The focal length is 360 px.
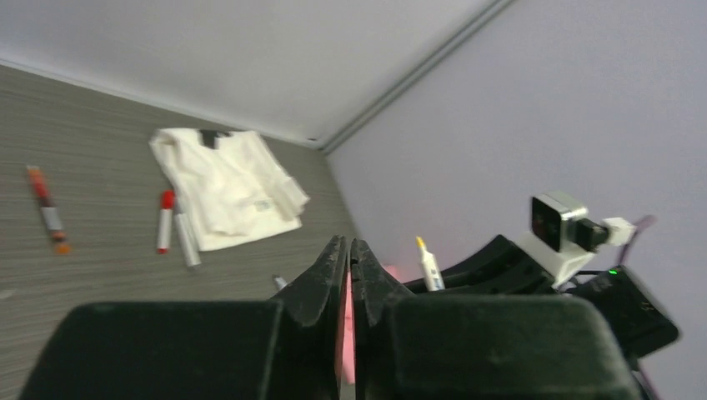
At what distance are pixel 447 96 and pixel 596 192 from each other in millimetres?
373

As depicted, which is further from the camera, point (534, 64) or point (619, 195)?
point (534, 64)

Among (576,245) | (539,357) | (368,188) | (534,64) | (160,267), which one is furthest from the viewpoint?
(368,188)

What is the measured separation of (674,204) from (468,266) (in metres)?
0.519

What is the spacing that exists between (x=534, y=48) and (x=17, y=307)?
2.992 ft

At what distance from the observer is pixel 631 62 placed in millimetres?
641

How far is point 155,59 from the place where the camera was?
0.590m

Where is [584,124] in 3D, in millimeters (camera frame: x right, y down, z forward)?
(439, -148, 677)

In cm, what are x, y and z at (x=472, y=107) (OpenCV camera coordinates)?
(26.7, -21.4, 80.5)

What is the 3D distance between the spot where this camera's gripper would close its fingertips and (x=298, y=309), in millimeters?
75

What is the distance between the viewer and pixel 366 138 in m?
0.964

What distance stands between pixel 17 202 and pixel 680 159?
0.952 meters

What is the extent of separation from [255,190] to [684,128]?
74.7 centimetres

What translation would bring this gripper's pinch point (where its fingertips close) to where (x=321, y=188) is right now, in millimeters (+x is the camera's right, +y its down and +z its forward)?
(-77, -52, 750)

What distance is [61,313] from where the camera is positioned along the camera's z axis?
0.386 m

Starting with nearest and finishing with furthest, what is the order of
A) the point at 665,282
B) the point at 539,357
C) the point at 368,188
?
the point at 539,357 < the point at 665,282 < the point at 368,188

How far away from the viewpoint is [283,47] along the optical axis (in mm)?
677

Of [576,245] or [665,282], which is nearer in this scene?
[576,245]

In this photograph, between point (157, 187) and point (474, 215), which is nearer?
point (157, 187)

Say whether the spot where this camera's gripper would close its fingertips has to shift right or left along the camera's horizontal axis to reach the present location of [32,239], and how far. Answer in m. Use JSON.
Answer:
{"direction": "left", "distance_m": 0.359}

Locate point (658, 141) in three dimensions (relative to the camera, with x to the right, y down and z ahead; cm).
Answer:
(52.5, -10.5, 61.3)

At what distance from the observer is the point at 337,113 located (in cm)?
92.4

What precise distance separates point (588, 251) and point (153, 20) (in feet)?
2.064

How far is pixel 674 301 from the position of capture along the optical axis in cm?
58.8

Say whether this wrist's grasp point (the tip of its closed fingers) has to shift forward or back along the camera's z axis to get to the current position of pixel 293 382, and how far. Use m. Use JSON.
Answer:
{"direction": "back", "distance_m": 0.107}

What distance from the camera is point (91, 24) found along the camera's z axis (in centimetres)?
50.5

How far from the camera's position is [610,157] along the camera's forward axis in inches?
25.64
